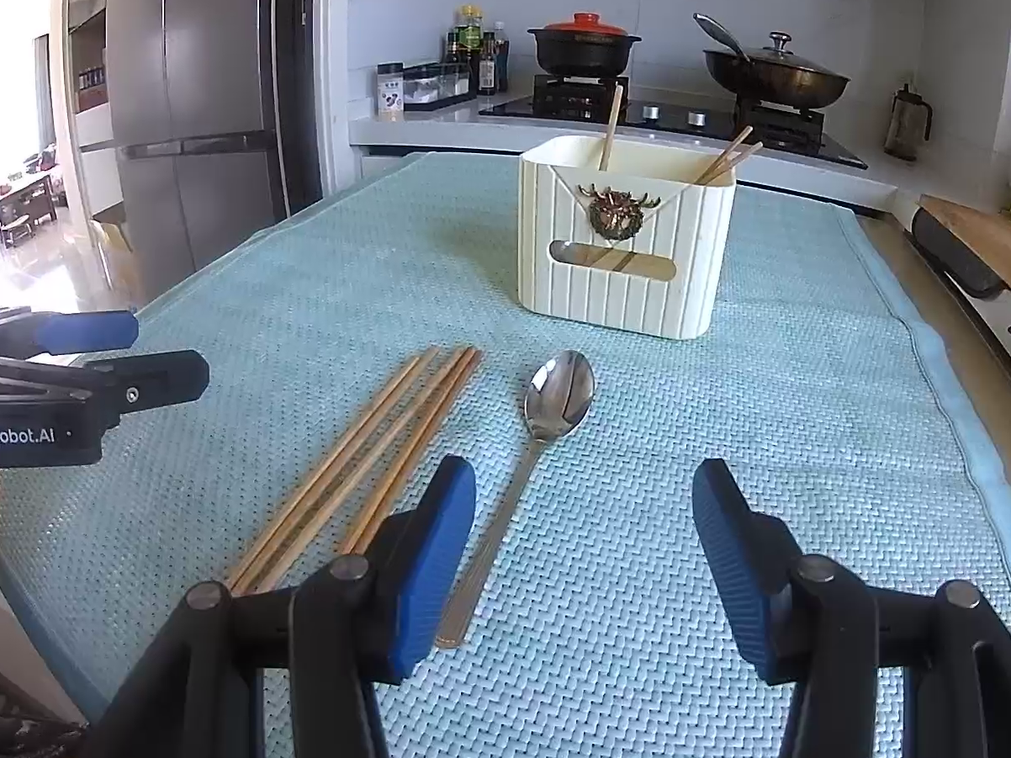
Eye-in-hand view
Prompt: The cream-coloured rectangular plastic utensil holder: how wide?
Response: The cream-coloured rectangular plastic utensil holder: about 6.0 inches.

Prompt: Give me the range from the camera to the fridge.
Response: It's 32.4 inches away.

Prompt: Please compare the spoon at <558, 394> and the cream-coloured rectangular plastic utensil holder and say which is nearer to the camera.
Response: The spoon, I think.

